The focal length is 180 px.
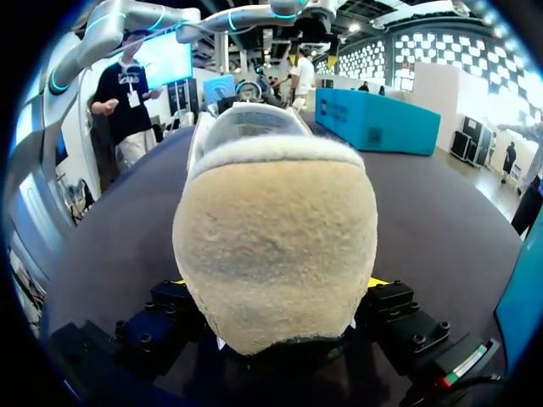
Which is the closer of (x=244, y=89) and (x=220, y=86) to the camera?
(x=220, y=86)

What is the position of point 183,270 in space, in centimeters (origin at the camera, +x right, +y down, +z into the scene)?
(-3.6, 2.3, 5.5)

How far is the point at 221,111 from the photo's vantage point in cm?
229.0

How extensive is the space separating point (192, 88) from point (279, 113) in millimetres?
5297

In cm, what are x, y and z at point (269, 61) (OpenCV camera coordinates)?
(-46.4, -485.7, 440.5)

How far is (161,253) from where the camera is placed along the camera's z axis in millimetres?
152

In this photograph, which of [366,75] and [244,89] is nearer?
[244,89]

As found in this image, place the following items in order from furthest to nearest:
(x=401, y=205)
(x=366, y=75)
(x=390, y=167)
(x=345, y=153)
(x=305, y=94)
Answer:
(x=366, y=75) → (x=305, y=94) → (x=390, y=167) → (x=401, y=205) → (x=345, y=153)

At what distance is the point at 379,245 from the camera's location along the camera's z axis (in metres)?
0.159

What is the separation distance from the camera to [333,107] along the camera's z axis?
449mm

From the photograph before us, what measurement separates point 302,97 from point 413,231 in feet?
8.311

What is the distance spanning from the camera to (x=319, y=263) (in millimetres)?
51

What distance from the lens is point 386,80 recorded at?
4189 millimetres

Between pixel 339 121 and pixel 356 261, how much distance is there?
47.6cm

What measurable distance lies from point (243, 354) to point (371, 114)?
42.8 cm

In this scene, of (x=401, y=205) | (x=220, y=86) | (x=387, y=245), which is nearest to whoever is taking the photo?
(x=387, y=245)

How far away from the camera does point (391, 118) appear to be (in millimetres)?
323

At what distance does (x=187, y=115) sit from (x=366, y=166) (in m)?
4.212

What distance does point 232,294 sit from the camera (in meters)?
0.051

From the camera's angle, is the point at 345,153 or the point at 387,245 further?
the point at 387,245

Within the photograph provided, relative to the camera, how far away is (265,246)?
49 mm

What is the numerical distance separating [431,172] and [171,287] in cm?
47.7

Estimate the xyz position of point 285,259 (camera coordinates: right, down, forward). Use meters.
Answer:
(0.001, 0.014, 0.050)
